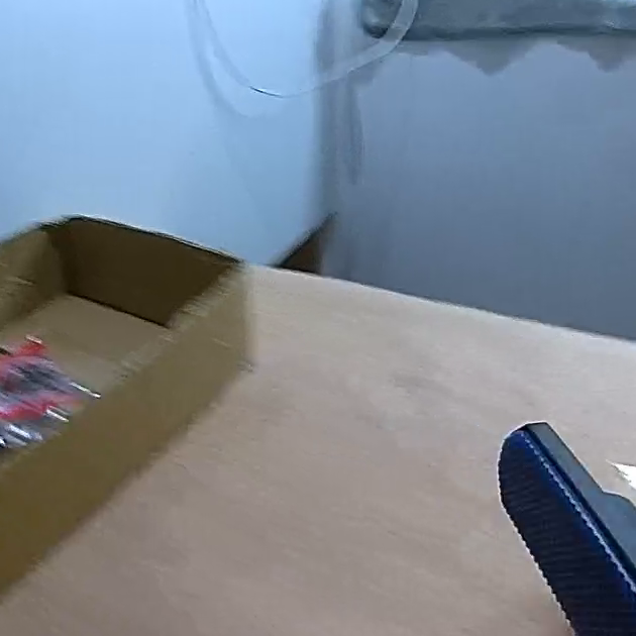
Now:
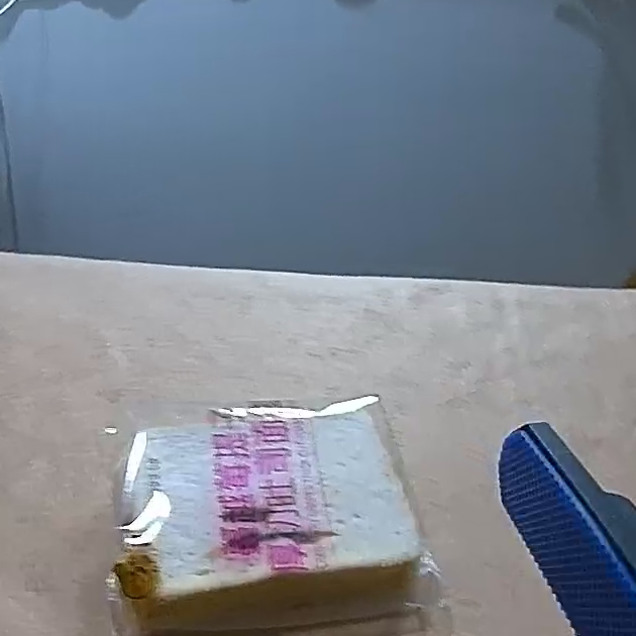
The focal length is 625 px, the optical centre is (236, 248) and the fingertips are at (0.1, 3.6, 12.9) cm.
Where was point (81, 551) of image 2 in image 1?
[531, 620]
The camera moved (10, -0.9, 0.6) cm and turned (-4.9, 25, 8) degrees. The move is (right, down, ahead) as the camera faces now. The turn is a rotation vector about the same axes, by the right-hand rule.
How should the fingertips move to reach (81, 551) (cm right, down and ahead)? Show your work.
In image 1: (531, 620)
Lens distortion: too large to triangulate
Estimated depth ~ 22.2 cm
Right of the camera ~ -6.2 cm
Down from the camera ~ 12.1 cm
From the fingertips = (right, down, depth) - fingertips = (-6.2, 12.1, 22.2) - (0.1, 3.6, 12.9) = (-6.3, 8.5, 9.3) cm
Between the fingers? no
